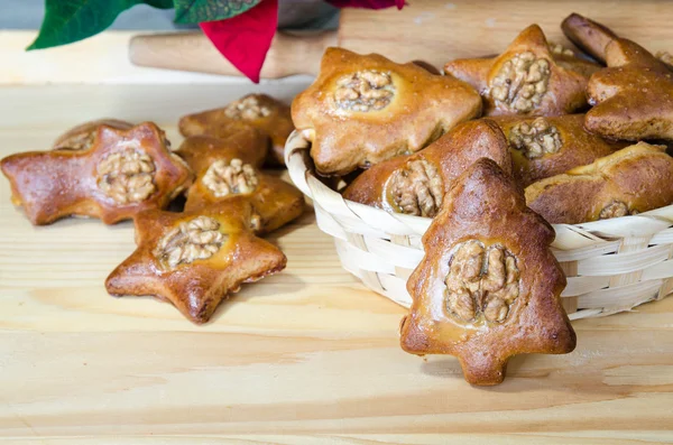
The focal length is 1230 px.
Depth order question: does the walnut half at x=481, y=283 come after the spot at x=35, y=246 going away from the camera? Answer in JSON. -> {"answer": false}
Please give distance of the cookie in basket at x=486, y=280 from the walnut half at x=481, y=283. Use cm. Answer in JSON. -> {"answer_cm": 0.2}
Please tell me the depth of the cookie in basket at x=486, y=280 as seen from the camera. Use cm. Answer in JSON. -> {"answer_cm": 43.7}
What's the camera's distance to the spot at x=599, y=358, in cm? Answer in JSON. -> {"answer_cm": 47.9}
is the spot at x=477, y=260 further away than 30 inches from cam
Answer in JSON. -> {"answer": false}
